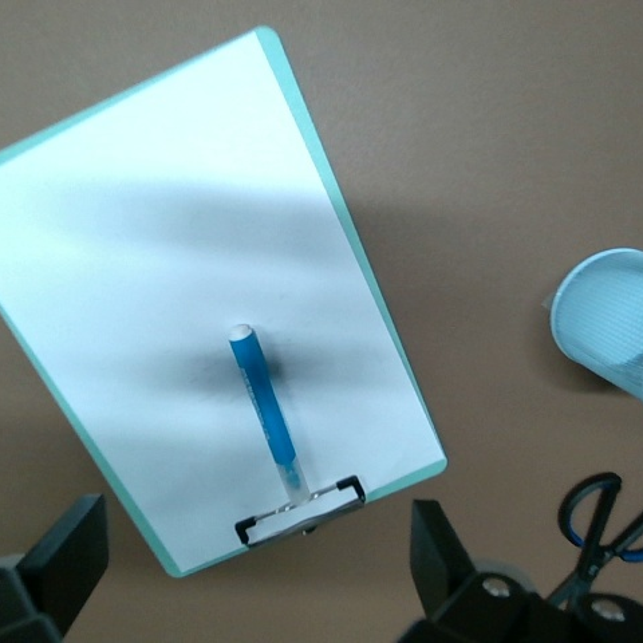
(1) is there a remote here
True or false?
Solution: False
